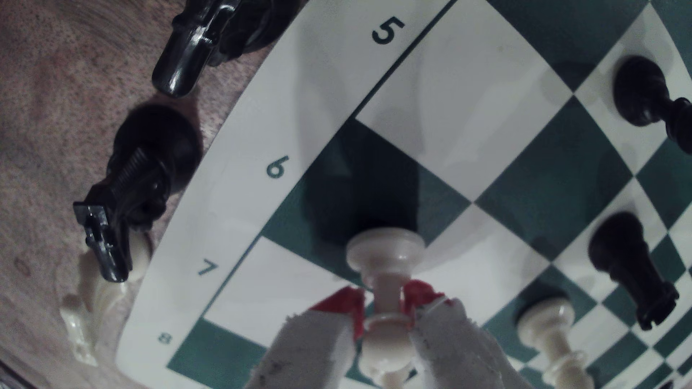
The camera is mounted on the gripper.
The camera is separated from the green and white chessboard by 3.8 inches.
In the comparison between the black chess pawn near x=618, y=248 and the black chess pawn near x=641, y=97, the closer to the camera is the black chess pawn near x=641, y=97.
